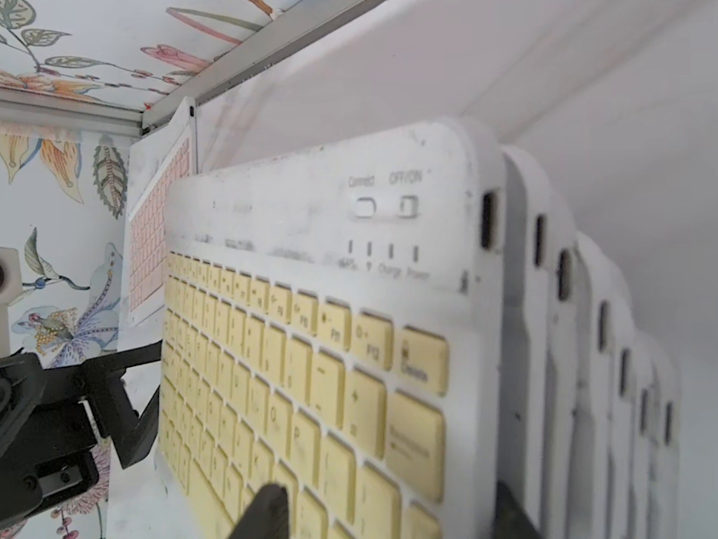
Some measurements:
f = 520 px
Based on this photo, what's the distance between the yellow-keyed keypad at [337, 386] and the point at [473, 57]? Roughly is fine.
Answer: Close to 11 cm.
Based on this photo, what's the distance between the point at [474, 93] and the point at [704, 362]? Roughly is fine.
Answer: Close to 10 cm.
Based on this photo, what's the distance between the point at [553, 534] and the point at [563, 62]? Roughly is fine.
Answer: Close to 11 cm.
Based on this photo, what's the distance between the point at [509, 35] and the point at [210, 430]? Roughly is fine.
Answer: Close to 17 cm.
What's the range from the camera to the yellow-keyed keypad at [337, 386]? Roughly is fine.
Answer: 12 cm from the camera.
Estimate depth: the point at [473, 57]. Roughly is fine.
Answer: 16 cm from the camera.
